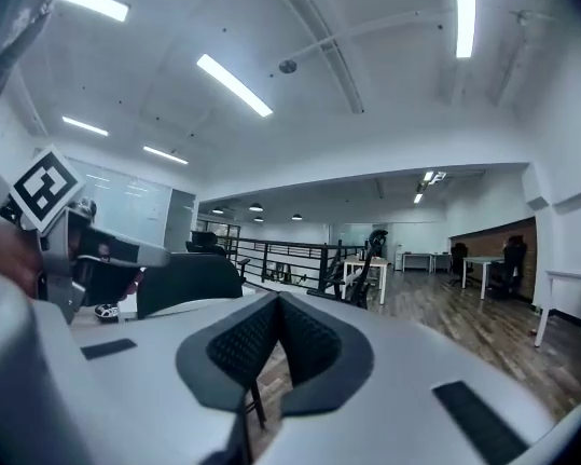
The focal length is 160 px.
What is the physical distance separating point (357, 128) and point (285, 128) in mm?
1717

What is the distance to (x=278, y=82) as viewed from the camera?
217.3 cm

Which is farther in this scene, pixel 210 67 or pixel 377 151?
pixel 377 151

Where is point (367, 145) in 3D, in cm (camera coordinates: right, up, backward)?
(136.0, 148.2, -247.3)

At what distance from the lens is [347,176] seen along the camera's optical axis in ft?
8.688

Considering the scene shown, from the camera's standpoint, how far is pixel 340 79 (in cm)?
185.6

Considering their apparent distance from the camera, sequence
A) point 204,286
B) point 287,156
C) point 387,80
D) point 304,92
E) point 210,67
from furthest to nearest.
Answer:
1. point 287,156
2. point 304,92
3. point 387,80
4. point 210,67
5. point 204,286

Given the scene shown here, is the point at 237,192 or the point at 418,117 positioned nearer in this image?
the point at 418,117

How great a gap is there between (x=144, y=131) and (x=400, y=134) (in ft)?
21.353

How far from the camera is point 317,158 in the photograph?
2.999 meters

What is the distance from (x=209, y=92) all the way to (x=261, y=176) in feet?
7.327

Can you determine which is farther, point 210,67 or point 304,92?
point 304,92

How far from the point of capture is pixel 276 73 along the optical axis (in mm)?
1989

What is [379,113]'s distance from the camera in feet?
7.595

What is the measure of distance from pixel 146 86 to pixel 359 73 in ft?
13.793

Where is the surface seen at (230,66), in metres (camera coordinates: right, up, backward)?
(-0.975, 2.763, -1.803)

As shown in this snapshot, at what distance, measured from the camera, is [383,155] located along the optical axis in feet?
7.604

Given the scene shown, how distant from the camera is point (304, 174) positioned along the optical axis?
313.6cm

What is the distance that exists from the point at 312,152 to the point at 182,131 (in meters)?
3.729

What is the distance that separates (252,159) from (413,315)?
4772 mm

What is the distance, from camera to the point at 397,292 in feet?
10.942

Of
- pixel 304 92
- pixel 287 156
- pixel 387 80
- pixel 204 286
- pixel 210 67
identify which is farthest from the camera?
pixel 287 156

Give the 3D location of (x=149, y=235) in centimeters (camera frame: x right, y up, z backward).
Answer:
(-440.9, -21.5, -410.4)
